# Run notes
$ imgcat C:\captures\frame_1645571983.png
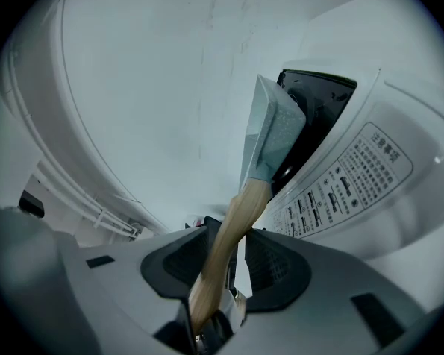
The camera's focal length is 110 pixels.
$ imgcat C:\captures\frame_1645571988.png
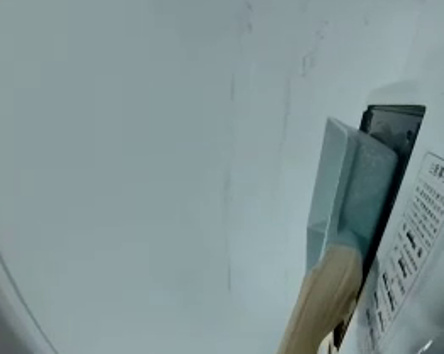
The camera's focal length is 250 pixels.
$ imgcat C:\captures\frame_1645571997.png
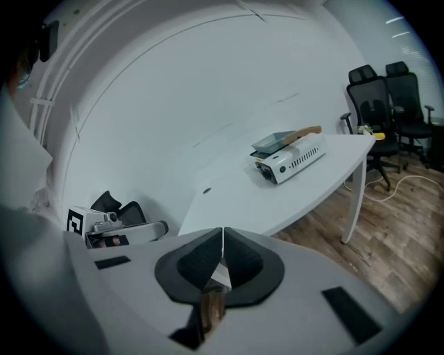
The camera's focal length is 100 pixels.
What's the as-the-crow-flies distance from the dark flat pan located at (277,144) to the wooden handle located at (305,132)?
146 mm.

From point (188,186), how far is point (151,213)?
496 mm.

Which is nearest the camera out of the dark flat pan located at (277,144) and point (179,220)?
The dark flat pan located at (277,144).

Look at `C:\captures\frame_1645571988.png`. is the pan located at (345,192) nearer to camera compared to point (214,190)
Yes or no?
Yes.

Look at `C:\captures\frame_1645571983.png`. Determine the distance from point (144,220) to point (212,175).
2184 mm.

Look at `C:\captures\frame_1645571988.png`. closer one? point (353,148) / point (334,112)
Point (353,148).

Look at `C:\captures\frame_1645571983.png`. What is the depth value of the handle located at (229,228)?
100 mm.

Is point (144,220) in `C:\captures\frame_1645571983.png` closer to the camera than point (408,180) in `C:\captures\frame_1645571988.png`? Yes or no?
No.

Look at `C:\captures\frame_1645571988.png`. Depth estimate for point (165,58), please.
556 mm.

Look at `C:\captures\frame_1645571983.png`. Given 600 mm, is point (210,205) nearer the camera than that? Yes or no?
No.

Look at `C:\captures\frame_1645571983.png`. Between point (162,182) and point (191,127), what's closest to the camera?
Point (191,127).

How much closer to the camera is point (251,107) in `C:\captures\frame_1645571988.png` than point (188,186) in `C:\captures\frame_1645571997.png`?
284 mm.

